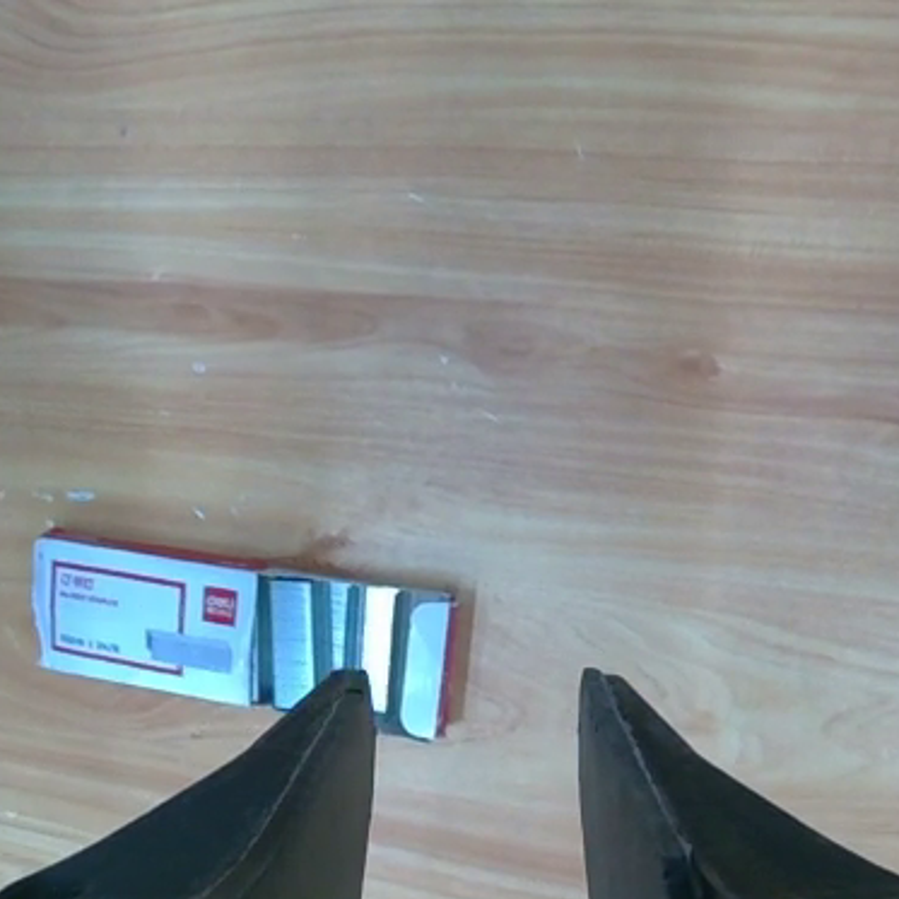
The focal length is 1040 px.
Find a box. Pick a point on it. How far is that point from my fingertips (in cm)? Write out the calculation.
Where the fingertips would meet: at (432, 698), depth ≈ 14.9 cm
Box: at (167, 620), depth ≈ 28.4 cm
Ahead = object depth − fingertip depth = 28.4 − 14.9 = 13.5 cm
Right of the fingertips ≈ -7.8 cm
Down from the fingertips ≈ -0.5 cm
Straight-line distance = √(ahead² + right² + down²) = √(13.5² + (-7.8)² + (-0.5)²) = 15.6 cm
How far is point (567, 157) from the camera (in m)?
0.248
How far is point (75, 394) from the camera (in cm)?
29.2
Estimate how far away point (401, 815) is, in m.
0.292
